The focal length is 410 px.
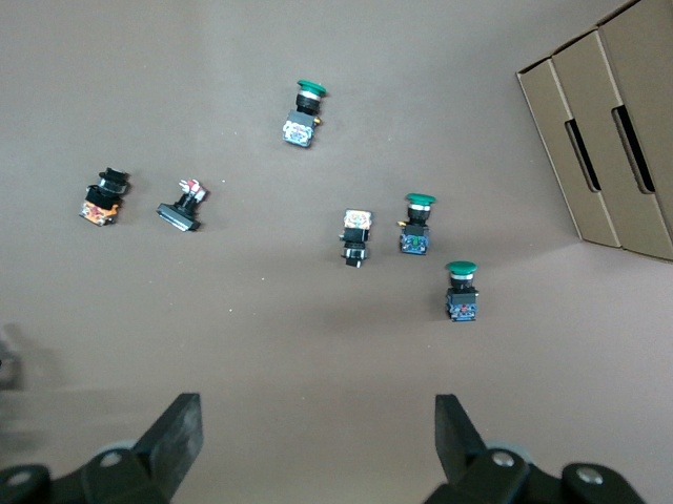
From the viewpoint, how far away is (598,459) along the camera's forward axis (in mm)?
608

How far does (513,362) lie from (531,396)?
61mm

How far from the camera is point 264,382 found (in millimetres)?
604

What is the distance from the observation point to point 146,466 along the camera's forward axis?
11.4 cm

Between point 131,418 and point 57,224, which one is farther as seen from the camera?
point 131,418

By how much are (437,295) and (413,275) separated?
45mm

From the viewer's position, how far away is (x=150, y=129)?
0.55 meters

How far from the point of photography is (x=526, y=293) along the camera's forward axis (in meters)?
0.57

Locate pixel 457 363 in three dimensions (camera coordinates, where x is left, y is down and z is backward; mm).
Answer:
(-172, 160, -590)

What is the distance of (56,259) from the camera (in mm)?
581

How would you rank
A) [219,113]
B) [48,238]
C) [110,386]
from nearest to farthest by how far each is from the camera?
[219,113] < [48,238] < [110,386]

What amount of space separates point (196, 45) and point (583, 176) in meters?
0.51

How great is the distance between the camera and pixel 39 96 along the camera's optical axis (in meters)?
0.54

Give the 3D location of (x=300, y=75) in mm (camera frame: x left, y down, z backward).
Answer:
(51, -234, -529)

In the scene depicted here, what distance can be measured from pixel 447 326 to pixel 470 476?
0.50m

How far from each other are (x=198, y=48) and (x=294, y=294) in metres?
0.35

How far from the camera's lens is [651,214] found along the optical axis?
0.40 m

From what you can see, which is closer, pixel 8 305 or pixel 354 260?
pixel 354 260

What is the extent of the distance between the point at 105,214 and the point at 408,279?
1.387 feet

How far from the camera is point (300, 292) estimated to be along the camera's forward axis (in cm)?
57.9

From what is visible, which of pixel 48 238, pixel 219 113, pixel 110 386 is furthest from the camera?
pixel 110 386

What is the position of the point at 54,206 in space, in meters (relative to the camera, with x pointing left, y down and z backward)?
(0.401, -0.067, -0.567)
